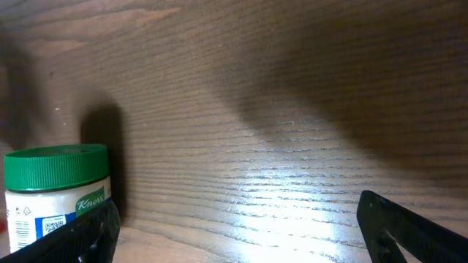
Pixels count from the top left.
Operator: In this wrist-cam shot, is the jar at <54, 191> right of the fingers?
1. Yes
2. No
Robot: 2
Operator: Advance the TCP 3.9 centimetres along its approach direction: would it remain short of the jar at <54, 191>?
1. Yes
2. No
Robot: 1
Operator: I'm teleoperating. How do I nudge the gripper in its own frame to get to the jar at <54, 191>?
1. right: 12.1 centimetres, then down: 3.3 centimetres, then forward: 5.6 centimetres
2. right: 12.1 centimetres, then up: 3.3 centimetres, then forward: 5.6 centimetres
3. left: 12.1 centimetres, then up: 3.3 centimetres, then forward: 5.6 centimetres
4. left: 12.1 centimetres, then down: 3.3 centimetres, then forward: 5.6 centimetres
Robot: 4
